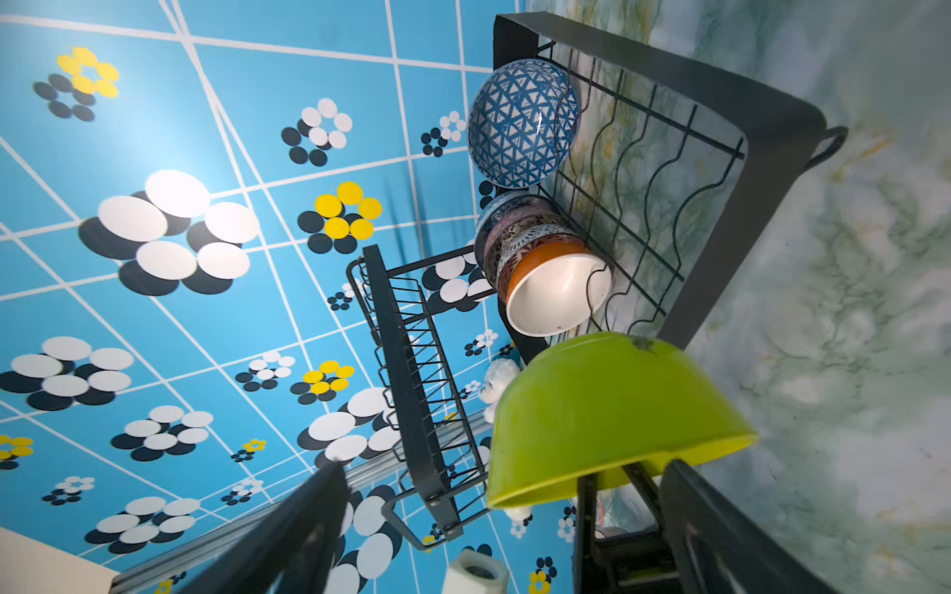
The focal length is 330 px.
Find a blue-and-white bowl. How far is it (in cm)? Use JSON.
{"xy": [526, 112], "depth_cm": 32.4}
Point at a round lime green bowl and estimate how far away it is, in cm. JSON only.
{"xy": [612, 401], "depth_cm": 12.7}
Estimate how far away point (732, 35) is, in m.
0.199
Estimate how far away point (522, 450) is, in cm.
13.6
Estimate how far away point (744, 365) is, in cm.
24.6
